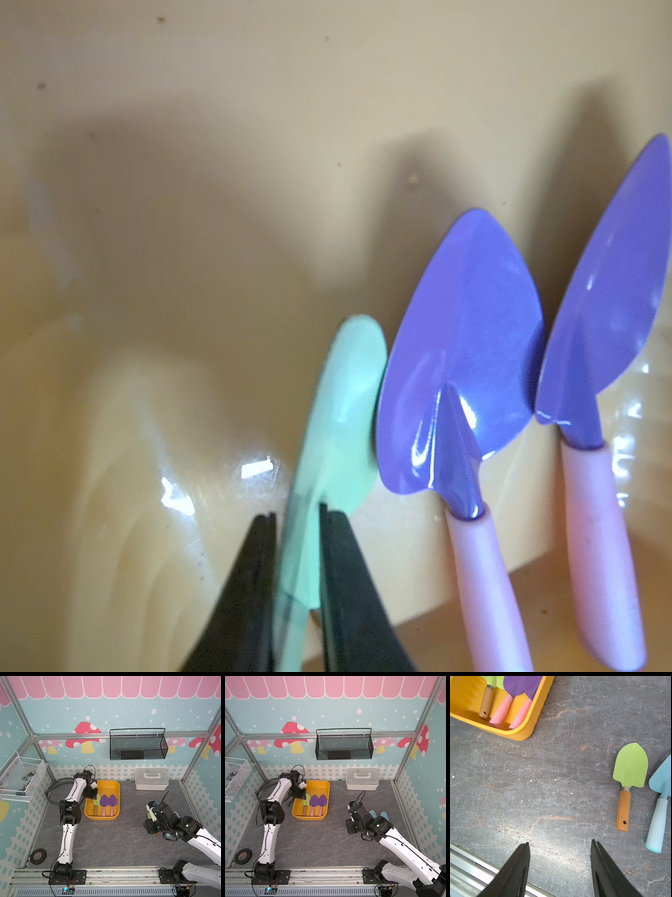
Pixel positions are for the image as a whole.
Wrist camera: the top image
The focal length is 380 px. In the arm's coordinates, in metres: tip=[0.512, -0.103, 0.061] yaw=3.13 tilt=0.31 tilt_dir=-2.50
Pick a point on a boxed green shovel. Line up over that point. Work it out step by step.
Boxed green shovel: pixel (350, 408)
Going straight down, the gripper lands at: (293, 538)
Gap right in the image ≈ 0.024 m
Gap up in the image ≈ 0.021 m
Image right, in the arm's axes = (cos(yaw), sin(yaw)) = (cos(3.13), sin(3.13)) = (-1.000, 0.012)
Image up, in the arm's axes = (-sin(yaw), cos(yaw)) = (-0.012, -1.000)
Move = gap right × image right + gap up × image up = 0.024 × (-1.000, 0.012) + 0.021 × (-0.012, -1.000) = (-0.024, -0.021) m
Goal = tip + move = (0.512, -0.103) + (-0.024, -0.021) = (0.488, -0.124) m
Length of the move = √((-0.024)² + (-0.021)²) = 0.032 m
Lined up before the move (within 0.02 m)? 0.032 ≥ 0.02, so no
